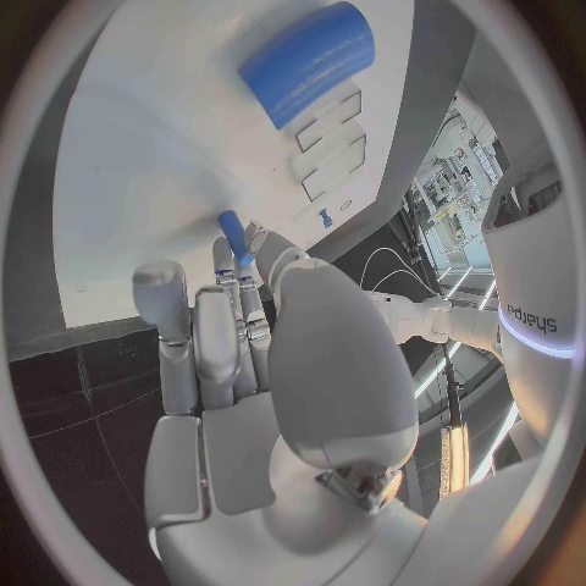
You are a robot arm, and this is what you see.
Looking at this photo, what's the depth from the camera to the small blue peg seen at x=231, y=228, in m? About 0.129 metres.
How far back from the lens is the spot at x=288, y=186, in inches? About 6.2 inches.
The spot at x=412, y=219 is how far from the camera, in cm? About 58.4 centimetres.
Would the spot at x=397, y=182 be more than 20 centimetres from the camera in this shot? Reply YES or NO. YES.
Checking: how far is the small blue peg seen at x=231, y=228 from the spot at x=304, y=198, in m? About 0.103 metres.
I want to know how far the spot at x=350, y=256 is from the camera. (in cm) About 74.7 centimetres.
